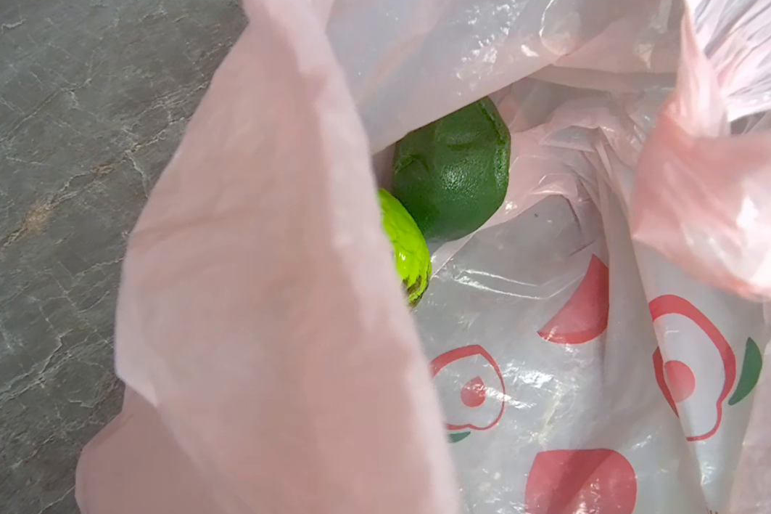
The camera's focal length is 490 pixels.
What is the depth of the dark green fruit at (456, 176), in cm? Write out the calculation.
Real size ~ 5.7 cm
Edge pixels: (430, 124), (481, 225)
Apparent size = sqrt((481 - 430)**2 + (225 - 124)**2) = 113 px
Depth = focal length * real size / apparent size = 490 * 5.7 / 113 = 24.7 cm
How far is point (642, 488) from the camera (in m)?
0.250
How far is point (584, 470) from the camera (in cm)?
25.8
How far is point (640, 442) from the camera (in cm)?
25.8
